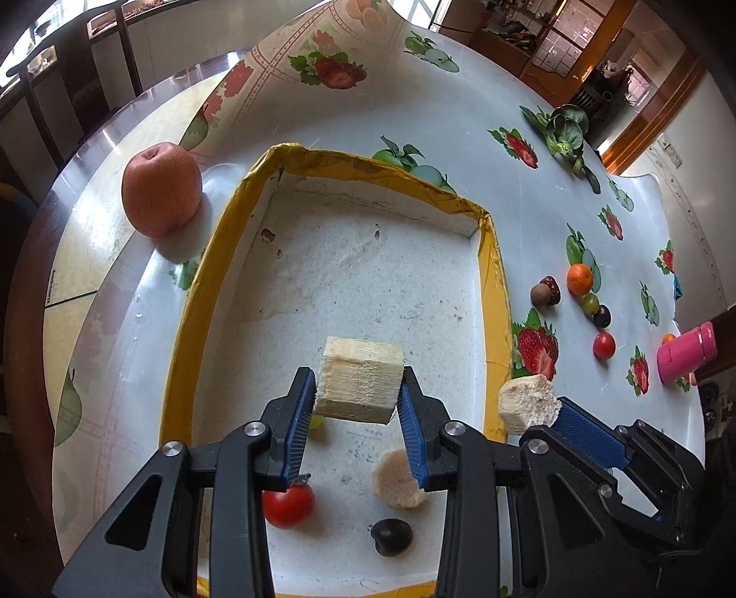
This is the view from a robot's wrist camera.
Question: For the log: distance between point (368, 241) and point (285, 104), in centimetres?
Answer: That's roughly 17.7 centimetres.

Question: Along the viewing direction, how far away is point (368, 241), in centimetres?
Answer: Roughly 21.5 centimetres.

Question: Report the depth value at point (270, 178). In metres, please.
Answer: I'd estimate 0.188 metres.

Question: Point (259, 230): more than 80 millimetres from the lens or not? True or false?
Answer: true

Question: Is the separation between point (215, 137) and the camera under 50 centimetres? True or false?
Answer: true

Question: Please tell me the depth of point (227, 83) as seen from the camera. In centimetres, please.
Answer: The camera is 18.8 centimetres from point (227, 83).

